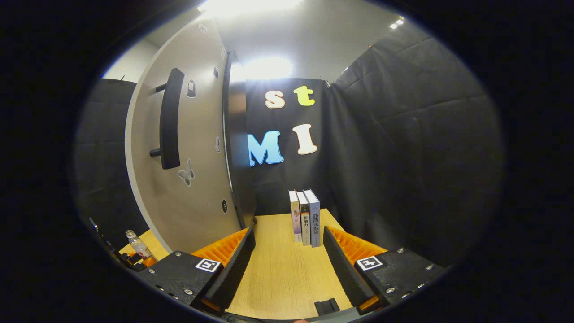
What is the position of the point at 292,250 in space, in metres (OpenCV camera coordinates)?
(0.019, 0.378, 0.463)

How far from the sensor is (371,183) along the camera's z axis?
2.489 ft

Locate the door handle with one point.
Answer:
[168, 118]

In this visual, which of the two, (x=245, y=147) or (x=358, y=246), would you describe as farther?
(x=245, y=147)

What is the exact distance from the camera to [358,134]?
0.865 meters

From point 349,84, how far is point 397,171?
0.814m

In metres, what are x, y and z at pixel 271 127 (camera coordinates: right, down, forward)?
(-0.134, -0.341, 1.104)

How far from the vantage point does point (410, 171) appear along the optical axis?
1.649ft

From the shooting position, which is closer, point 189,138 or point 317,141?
point 189,138

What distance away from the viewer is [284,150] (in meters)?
1.085

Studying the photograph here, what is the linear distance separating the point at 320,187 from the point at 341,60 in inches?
111.05

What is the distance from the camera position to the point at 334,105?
1.090 meters

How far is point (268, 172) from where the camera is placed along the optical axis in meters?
1.054

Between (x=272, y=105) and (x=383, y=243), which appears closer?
(x=383, y=243)

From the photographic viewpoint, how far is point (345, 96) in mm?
956

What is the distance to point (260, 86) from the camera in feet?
3.790

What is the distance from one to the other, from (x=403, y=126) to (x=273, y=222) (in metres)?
0.889

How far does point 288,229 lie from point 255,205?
0.733 feet
